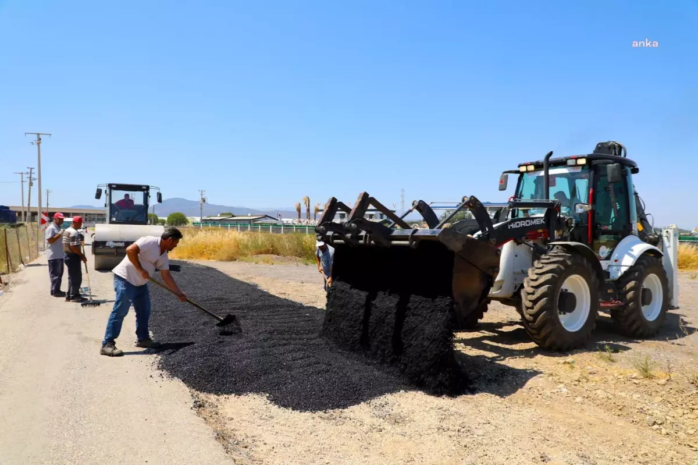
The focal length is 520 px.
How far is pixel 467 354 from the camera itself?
6.35m

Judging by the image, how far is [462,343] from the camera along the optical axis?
6.97 metres

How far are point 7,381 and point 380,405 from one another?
12.1 feet

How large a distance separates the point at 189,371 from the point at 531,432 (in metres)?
3.33

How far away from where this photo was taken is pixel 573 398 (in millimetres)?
4875

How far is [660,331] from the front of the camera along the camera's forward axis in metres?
8.16

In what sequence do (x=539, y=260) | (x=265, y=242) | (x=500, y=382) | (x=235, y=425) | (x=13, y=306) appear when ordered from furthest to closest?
(x=265, y=242), (x=13, y=306), (x=539, y=260), (x=500, y=382), (x=235, y=425)

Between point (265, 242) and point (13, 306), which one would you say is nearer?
point (13, 306)

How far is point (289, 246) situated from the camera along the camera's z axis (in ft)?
73.9

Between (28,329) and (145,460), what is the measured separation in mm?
5072

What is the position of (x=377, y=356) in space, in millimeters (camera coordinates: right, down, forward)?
(311, 1340, 5660)

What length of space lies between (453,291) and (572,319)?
230 cm

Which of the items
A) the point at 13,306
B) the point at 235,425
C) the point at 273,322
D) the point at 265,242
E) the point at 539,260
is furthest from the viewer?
the point at 265,242

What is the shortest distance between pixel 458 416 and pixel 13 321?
7.09 m

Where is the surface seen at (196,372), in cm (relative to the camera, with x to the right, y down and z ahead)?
(-156, 143, 534)

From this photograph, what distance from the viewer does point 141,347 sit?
6.51 metres

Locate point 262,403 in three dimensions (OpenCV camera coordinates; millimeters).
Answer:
(-772, 1519, 4648)

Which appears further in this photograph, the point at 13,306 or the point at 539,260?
the point at 13,306

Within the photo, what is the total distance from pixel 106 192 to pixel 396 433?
15980 millimetres

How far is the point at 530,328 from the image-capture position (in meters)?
6.17

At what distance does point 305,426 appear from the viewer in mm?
4184

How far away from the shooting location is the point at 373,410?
14.8ft
